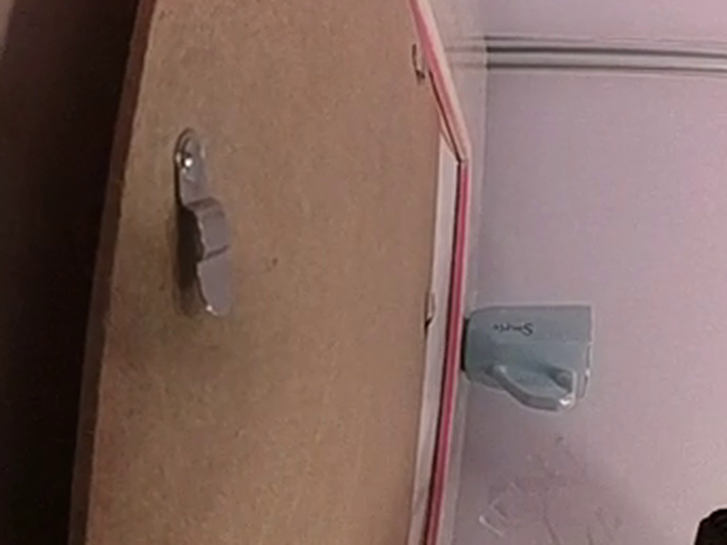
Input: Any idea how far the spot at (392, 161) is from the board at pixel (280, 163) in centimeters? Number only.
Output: 12.0
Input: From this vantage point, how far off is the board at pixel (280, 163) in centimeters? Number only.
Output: 14.2
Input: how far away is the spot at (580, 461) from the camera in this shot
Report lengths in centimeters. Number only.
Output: 78.8
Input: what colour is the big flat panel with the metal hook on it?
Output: tan brown
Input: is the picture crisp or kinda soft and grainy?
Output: soft and grainy
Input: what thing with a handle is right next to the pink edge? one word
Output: mug
